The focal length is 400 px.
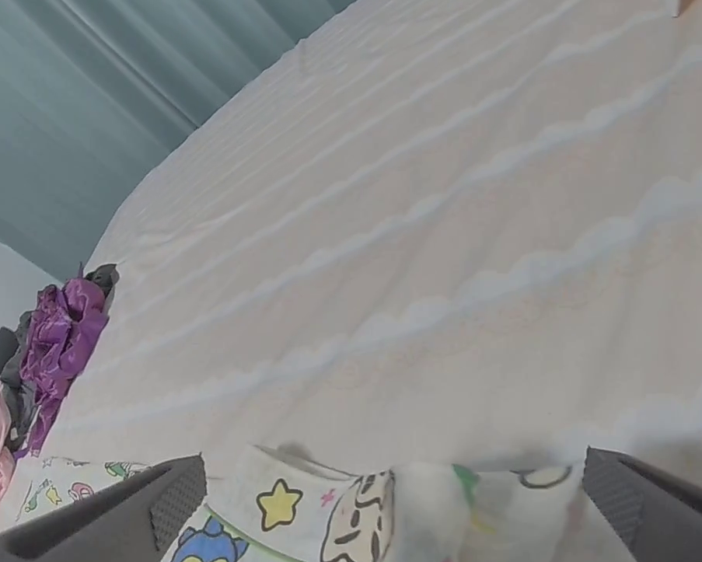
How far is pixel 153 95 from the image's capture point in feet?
4.668

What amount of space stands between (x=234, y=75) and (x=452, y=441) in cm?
155.6

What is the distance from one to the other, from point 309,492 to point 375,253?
13.8cm

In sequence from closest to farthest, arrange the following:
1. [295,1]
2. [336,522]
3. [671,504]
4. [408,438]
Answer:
[671,504], [336,522], [408,438], [295,1]

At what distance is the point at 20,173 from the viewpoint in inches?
65.65

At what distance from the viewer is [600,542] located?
82 millimetres

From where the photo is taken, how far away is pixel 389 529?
118 millimetres

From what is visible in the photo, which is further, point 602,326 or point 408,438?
point 408,438

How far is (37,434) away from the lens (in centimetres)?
54.2

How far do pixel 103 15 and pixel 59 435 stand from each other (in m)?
1.465

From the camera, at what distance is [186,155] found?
3.421ft

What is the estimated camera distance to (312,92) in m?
0.571

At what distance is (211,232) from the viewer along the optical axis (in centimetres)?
47.8

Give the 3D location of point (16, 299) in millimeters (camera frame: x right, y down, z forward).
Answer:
(-2064, 134, 2080)

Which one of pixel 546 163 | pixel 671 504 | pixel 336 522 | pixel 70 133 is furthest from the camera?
pixel 70 133

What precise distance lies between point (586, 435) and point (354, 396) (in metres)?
0.108

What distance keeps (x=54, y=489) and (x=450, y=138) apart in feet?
1.623

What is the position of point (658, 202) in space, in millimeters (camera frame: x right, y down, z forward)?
(125, -31, 135)

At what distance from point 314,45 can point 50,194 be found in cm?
173.0

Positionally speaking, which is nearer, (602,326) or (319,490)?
(602,326)

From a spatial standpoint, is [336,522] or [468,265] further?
[468,265]

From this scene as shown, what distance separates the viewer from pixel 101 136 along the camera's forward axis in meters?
1.547

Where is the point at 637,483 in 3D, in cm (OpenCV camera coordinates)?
(5.5, 4.1, 6.3)
